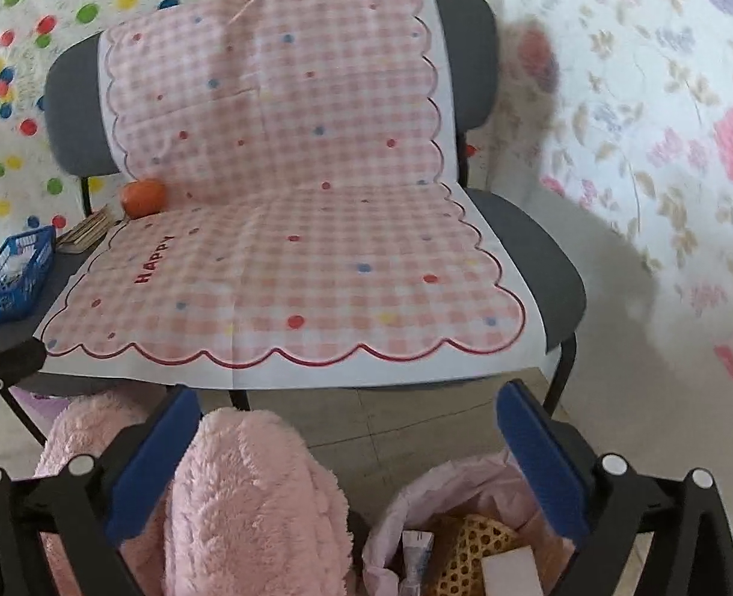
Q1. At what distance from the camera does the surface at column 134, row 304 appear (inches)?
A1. It's 13.7 inches away.

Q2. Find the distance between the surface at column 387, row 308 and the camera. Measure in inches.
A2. About 13.9 inches from the camera.

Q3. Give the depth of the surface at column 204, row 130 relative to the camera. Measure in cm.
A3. Approximately 49.6 centimetres.

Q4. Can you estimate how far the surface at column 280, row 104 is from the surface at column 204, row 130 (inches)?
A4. My estimate is 5.0 inches.

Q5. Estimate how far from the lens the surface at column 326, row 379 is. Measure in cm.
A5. Approximately 31.6 centimetres.

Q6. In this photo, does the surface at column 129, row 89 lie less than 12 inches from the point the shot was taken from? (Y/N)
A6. N.

